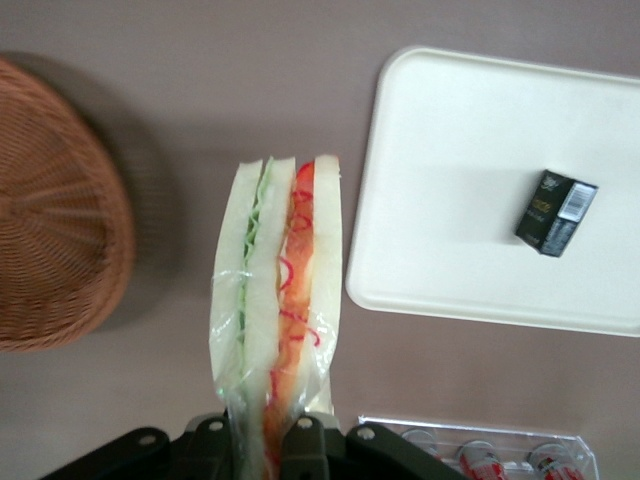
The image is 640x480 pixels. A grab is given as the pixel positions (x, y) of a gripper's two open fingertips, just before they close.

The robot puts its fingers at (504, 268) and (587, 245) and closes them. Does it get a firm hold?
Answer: No

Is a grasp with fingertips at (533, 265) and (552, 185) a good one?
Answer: No

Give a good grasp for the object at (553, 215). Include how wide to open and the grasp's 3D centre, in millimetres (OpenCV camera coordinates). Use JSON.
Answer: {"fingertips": [[520, 248], [577, 170]], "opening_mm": 89, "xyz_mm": [221, -34, 379]}

